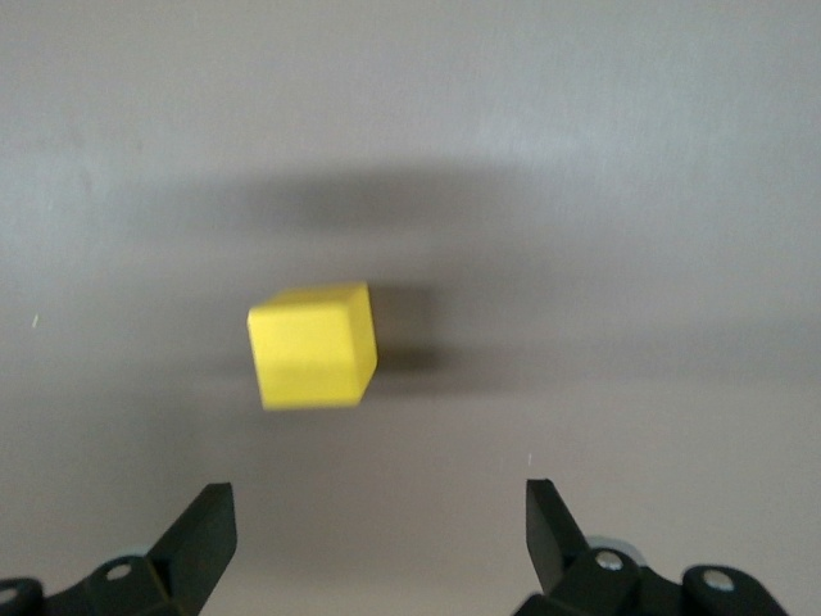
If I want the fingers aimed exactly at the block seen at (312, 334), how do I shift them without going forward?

Left by 36 millimetres, then up by 40 millimetres.

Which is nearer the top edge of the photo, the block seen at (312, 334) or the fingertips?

The block seen at (312, 334).

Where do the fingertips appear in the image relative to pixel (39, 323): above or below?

Below.

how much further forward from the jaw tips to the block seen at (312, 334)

77 millimetres.

